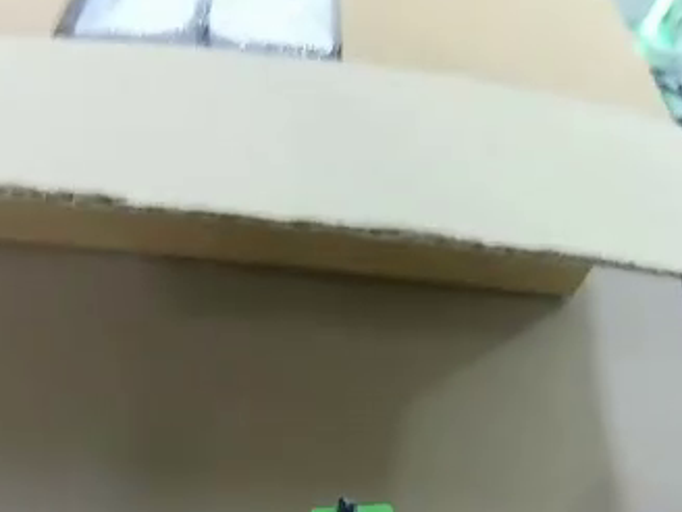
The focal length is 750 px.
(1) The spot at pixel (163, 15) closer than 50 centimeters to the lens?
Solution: yes
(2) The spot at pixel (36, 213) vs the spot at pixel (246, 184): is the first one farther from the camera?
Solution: yes
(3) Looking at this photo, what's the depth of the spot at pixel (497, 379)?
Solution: 30.6 centimeters
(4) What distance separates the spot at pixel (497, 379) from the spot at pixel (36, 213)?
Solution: 20.3 centimeters
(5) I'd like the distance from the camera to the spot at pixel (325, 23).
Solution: 31.2 centimeters
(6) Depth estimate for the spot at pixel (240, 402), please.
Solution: 28.2 centimeters
